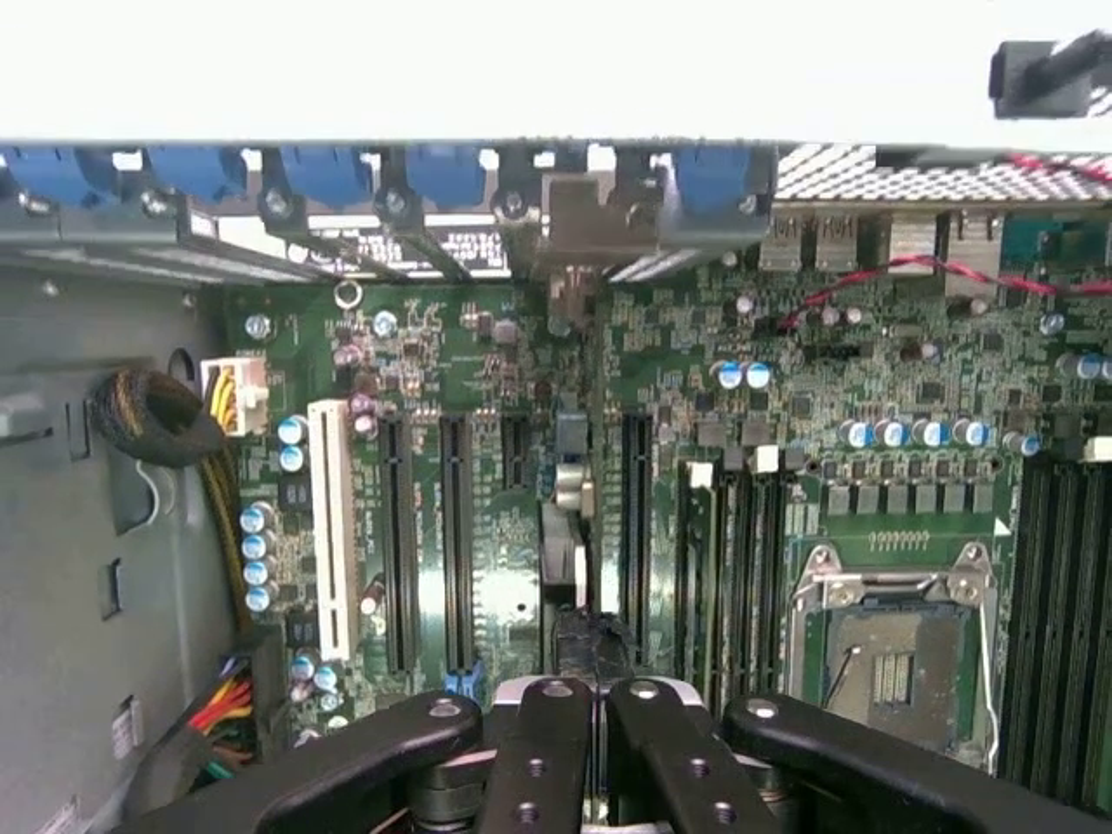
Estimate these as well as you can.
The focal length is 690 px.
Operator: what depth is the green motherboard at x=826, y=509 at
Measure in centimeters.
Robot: ~24.0 cm
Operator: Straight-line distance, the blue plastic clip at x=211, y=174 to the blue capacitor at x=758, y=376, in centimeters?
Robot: ~17.0 cm
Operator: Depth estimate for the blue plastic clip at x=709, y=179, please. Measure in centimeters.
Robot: ~10.8 cm
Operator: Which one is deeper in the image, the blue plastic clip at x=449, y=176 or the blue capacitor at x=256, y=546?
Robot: The blue capacitor
